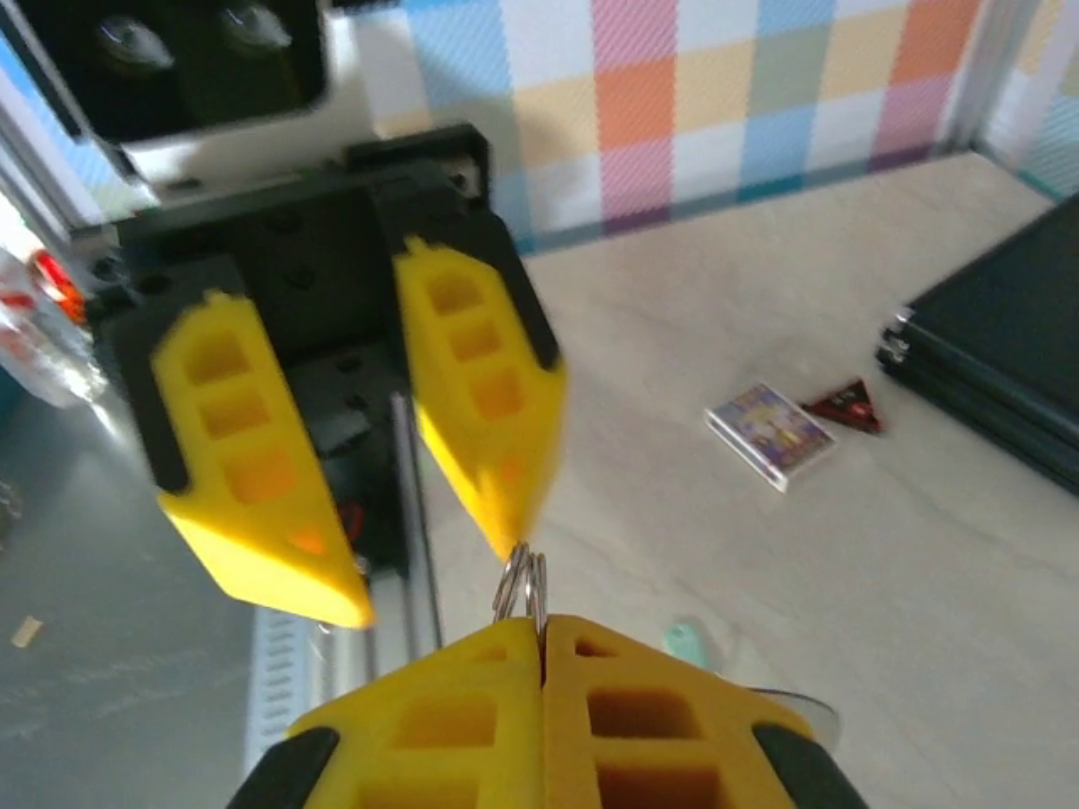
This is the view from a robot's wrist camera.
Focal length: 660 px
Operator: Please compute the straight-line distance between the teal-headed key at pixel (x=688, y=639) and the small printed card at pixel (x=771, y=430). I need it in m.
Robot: 0.18
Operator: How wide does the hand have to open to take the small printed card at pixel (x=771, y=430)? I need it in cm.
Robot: 8
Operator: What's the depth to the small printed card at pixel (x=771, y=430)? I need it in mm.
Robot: 520
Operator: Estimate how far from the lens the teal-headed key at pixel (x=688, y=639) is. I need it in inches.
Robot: 17
